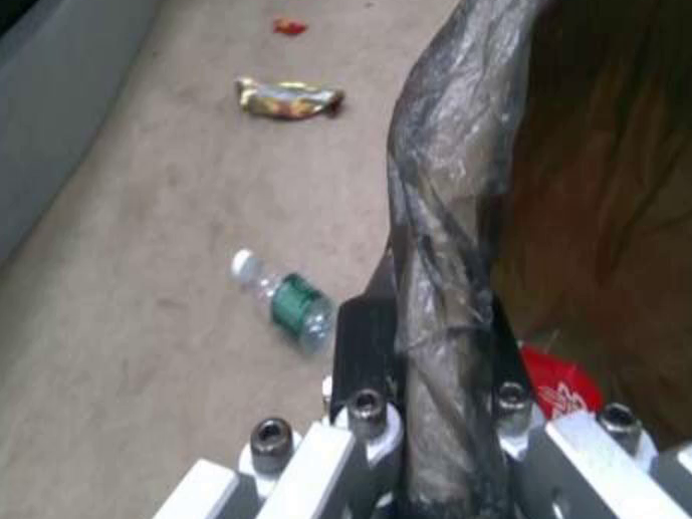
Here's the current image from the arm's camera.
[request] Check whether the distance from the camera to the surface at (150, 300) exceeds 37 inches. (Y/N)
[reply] N
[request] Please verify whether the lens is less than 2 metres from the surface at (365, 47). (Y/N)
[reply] Y
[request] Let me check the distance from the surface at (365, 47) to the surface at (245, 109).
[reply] ~292 millimetres
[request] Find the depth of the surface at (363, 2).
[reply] ~1199 millimetres
